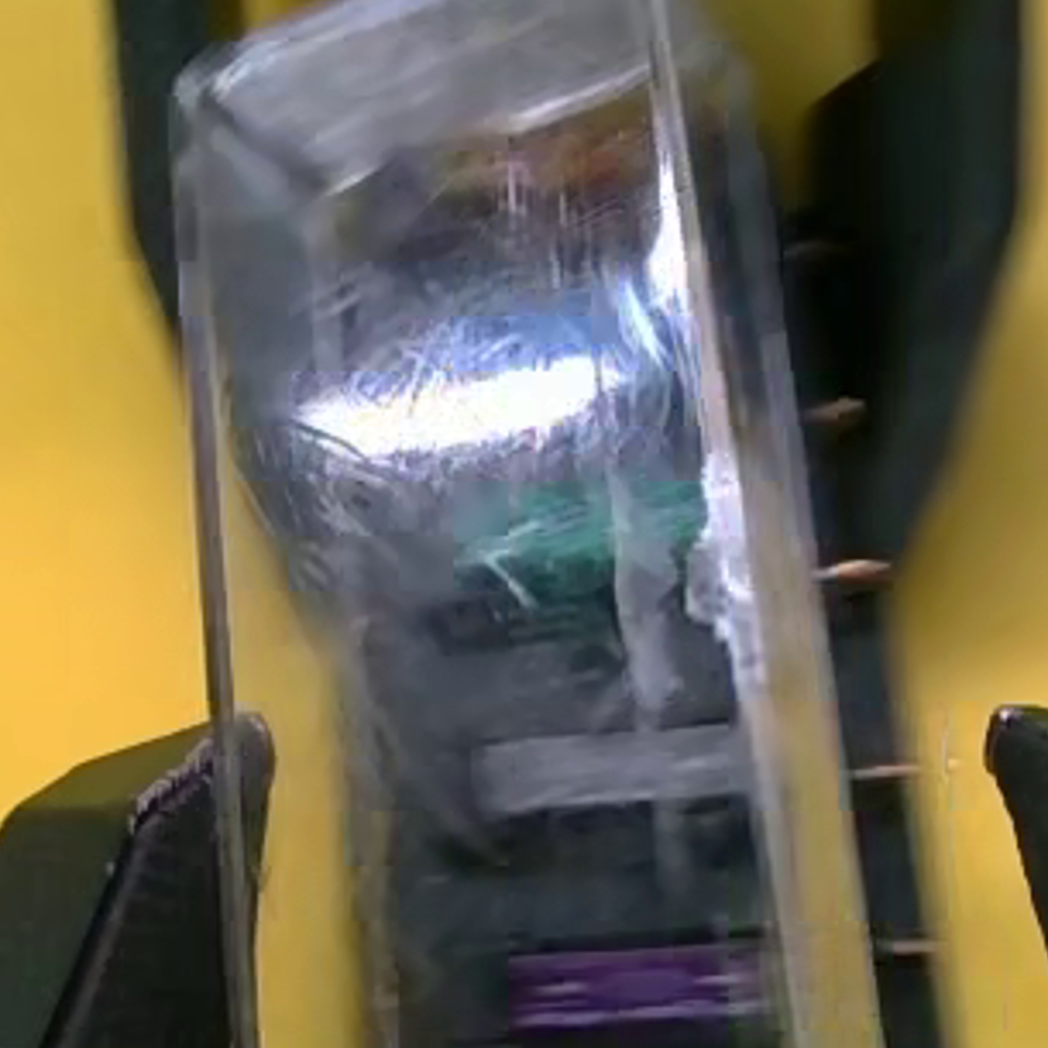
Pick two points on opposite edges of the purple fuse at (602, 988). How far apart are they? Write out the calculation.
Physical size ≈ 1.6 cm
Endpoints: (508, 994), (758, 979)
Size in pixels = sqrt((758 - 508)^2 + (994 - 979)^2) = 250 px
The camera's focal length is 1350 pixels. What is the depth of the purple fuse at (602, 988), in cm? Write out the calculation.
Distance from the camera = focal length * physical size / size in pixels = 1350 * 1.6 / 250 = 8.6 cm
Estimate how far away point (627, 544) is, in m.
0.093
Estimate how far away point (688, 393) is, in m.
0.094
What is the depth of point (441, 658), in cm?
9.6
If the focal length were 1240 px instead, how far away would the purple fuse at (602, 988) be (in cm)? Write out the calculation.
Distance from the camera = focal length * physical size / size in pixels = 1240 * 1.6 / 250 = 7.9 cm
